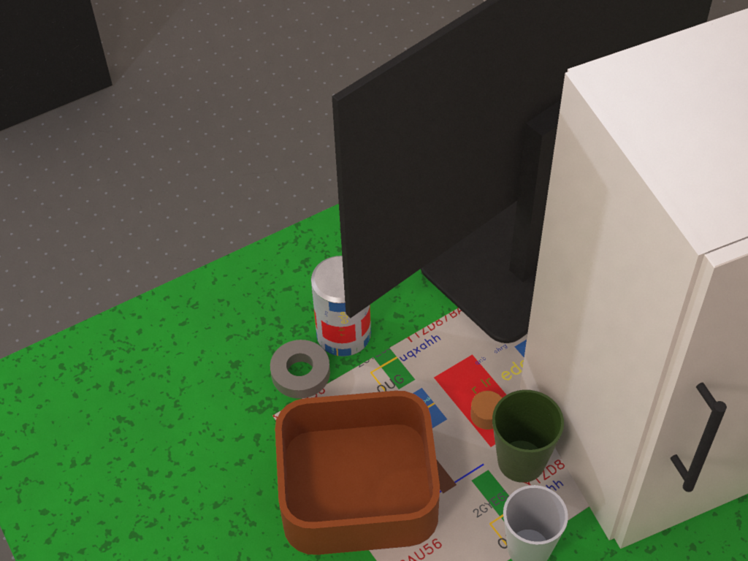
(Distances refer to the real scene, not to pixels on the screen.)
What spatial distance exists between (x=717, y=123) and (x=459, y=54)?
26.8 cm

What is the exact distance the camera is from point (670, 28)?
1.486m

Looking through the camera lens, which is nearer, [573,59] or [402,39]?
[573,59]

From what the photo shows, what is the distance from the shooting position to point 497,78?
50.93 inches

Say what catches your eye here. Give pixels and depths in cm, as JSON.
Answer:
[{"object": "cylinder", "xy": [483, 408], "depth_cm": 148.1}, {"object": "bin", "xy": [356, 472], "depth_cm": 146.0}]

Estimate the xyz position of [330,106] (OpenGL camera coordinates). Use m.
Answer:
(-0.088, 0.355, -2.625)

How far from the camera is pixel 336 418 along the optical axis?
1.472m

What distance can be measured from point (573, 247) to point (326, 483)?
426mm

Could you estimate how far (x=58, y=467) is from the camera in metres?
1.474

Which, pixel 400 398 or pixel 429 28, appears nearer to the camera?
pixel 400 398

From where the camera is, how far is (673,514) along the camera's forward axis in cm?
138.5

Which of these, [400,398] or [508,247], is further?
[508,247]

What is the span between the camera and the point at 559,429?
139.3 cm

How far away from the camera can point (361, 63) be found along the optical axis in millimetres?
2693

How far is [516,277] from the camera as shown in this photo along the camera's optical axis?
160.5 centimetres

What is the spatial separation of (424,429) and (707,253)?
0.535 metres

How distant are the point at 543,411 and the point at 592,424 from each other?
0.101 meters

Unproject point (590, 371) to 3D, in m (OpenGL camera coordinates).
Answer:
(0.216, -0.091, -1.286)
